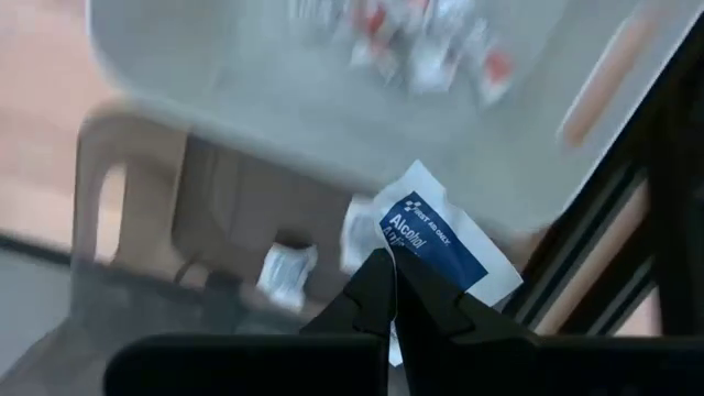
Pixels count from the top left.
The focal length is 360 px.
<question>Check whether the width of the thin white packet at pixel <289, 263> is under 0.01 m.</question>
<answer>No.</answer>
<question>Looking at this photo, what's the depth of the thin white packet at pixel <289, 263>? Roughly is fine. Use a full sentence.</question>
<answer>Seen from the camera, the thin white packet at pixel <289, 263> lies at a depth of 0.24 m.</answer>
